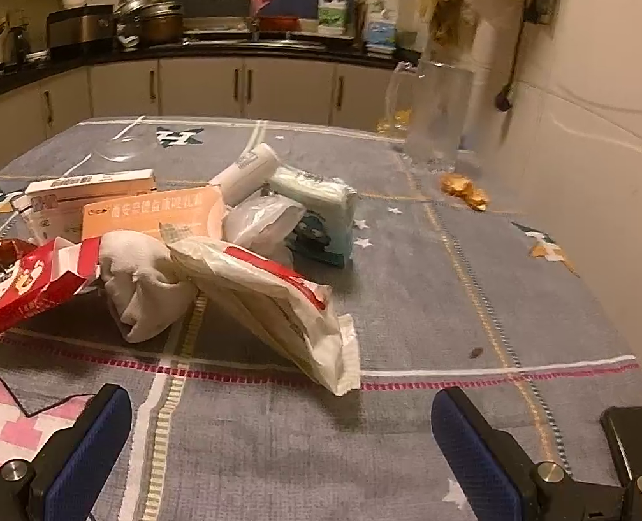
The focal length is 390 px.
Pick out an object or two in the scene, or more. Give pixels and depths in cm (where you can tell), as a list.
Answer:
- clear jug (435, 118)
- white-red packet (281, 309): 17.8 cm
- red carton (32, 294): 15.8 cm
- grey-white cloth wad (141, 290): 18.2 cm

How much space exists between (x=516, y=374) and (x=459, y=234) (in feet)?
0.586

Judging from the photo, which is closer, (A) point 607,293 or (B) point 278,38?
(A) point 607,293

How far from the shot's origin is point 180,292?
18.9 centimetres

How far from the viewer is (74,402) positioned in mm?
159

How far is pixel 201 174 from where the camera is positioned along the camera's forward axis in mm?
412

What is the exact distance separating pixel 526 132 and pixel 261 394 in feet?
2.366

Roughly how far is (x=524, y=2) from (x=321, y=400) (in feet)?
2.683

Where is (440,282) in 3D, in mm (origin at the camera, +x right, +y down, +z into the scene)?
(94, 17, 297)

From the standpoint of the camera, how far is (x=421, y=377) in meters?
0.213

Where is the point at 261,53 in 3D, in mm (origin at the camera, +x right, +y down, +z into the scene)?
(-222, -838, 1403)

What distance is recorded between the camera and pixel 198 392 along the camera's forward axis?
184 millimetres

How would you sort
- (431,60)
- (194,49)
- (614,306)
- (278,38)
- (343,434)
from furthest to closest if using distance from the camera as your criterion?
(278,38) → (194,49) → (431,60) → (614,306) → (343,434)

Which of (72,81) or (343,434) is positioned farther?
(72,81)

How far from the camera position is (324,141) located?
0.562m

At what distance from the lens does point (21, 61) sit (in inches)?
49.17

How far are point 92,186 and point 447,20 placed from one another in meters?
1.137

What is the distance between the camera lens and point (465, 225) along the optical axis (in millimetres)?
388
